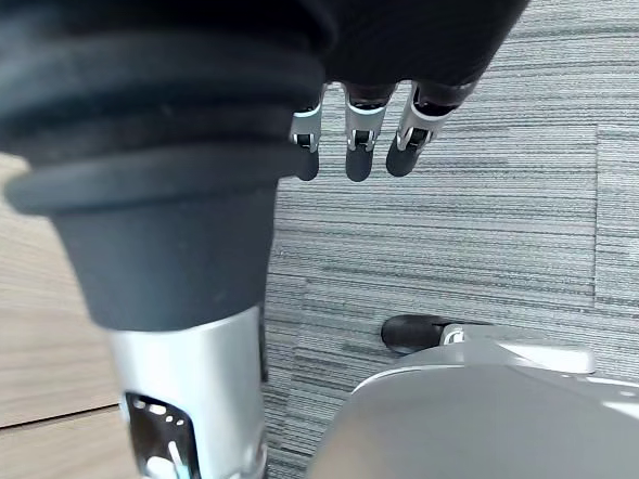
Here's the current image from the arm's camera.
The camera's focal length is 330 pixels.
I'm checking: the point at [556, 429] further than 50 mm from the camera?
yes
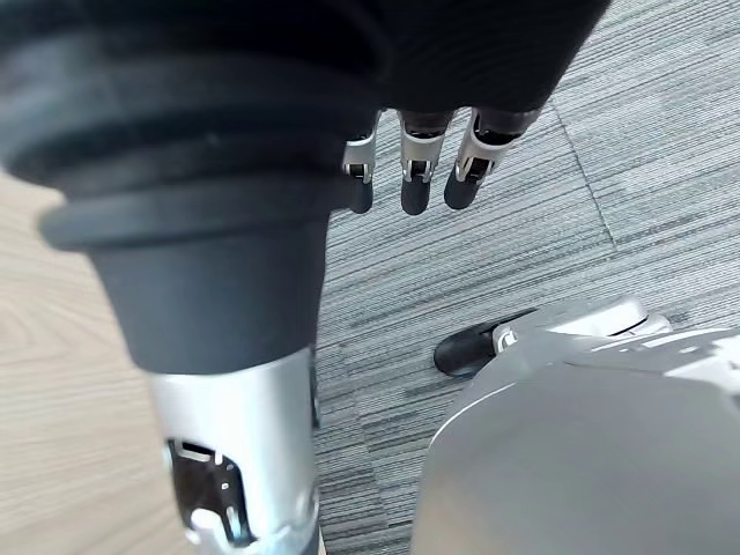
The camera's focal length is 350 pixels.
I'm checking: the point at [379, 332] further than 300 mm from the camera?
yes
